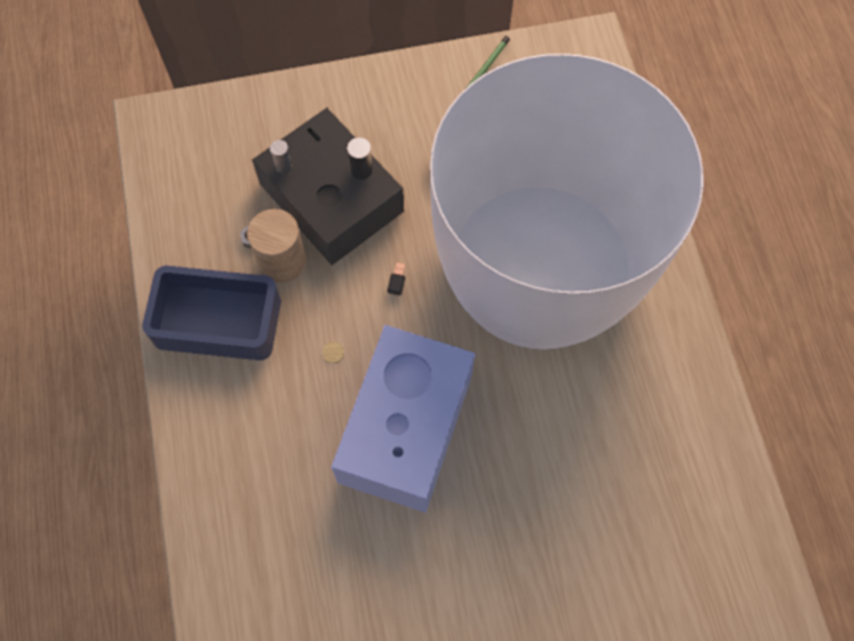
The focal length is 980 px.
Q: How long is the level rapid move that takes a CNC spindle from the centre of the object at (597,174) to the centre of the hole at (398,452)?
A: ~23.6 centimeters.
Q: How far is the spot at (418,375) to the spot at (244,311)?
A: ~18.7 centimeters.
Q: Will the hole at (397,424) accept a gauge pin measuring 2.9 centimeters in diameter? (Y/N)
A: N.
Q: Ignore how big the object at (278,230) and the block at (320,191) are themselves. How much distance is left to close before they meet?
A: ~1.0 centimeters.
